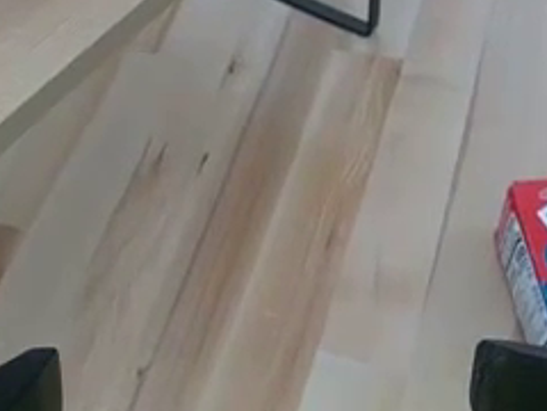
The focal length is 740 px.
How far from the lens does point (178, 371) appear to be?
358mm

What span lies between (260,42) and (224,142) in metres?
0.085

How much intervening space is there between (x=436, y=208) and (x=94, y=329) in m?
0.192

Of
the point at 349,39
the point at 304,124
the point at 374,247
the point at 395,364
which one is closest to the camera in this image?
the point at 395,364

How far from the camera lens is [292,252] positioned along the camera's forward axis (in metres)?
0.395

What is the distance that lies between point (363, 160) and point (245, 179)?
68 mm

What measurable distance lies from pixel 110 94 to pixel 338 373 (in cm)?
23.2

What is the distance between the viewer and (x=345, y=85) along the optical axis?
0.462m

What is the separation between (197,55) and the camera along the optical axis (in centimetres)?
48.4

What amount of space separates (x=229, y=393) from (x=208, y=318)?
42mm

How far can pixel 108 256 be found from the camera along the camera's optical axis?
39.9cm

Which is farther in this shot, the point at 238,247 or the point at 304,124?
the point at 304,124

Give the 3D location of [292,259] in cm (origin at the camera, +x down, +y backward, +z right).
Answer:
(2.9, -39.3, 0.9)

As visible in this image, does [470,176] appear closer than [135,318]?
No

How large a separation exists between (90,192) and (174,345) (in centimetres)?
11.3

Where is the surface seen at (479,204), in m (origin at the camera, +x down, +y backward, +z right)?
(0.000, -0.407, 0.108)

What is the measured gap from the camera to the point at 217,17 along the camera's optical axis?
50.4 centimetres

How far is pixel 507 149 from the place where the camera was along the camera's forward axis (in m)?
0.428

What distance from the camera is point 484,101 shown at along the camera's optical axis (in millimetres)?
449

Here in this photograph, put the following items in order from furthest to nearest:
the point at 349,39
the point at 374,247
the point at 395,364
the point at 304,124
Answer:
the point at 349,39, the point at 304,124, the point at 374,247, the point at 395,364

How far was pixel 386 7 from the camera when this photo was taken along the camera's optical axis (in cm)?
50.1

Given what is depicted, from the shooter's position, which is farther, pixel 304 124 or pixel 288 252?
pixel 304 124

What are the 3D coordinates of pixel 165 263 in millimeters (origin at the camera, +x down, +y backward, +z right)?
(32, -394, -59)
